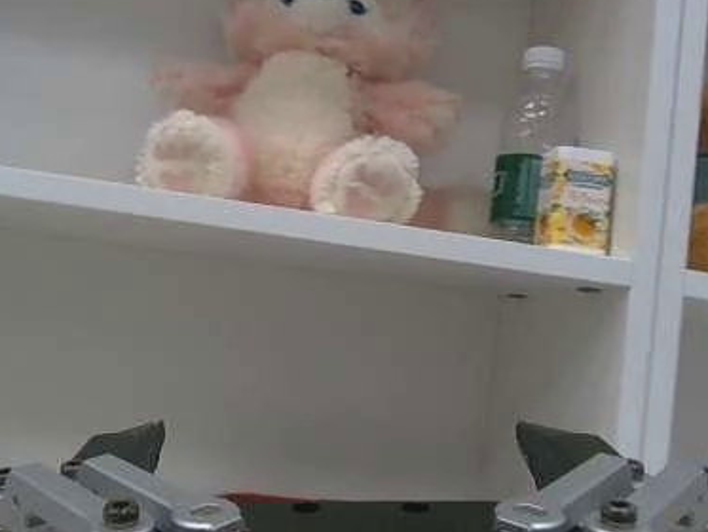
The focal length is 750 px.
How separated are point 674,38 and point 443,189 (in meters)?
0.233

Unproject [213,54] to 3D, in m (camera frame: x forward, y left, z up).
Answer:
(0.707, 0.135, 0.204)

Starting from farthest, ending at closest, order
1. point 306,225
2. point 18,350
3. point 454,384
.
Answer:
point 454,384, point 18,350, point 306,225

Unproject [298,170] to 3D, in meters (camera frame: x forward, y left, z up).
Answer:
(0.563, 0.042, 0.073)

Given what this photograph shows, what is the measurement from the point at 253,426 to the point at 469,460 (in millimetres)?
211

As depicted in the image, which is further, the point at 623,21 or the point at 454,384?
the point at 454,384

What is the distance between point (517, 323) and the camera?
27.18 inches

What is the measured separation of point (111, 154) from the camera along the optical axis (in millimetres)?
686

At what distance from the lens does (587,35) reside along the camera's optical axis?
0.629m

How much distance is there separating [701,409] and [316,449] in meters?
0.391

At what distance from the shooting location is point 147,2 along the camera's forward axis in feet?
2.298

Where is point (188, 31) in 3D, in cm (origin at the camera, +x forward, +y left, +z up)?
(70.5, 15.9, 22.5)

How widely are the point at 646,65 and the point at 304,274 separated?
13.34 inches

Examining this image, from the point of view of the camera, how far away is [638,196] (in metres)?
0.515

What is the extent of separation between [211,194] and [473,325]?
1.085 ft

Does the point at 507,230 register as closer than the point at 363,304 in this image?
Yes

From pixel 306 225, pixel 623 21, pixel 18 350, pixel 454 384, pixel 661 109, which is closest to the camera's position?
pixel 306 225

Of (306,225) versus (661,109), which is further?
(661,109)

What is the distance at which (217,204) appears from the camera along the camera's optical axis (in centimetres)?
46.3

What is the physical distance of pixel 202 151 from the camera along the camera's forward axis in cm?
49.4

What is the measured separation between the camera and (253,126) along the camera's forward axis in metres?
0.577

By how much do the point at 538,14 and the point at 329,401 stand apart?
43.3 cm

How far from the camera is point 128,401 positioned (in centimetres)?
67.3
